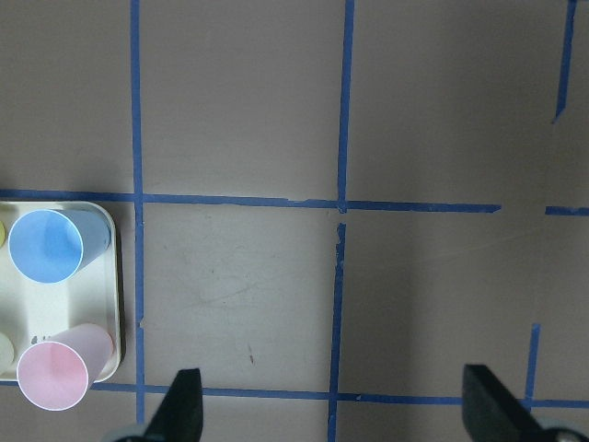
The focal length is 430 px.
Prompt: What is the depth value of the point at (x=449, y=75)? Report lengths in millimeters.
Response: 479

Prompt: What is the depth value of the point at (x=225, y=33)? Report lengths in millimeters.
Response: 477

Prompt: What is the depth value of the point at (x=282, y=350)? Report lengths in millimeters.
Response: 525

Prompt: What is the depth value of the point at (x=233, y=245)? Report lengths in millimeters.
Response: 510

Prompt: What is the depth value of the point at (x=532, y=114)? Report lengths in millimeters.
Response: 483

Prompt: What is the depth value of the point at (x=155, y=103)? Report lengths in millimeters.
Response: 489

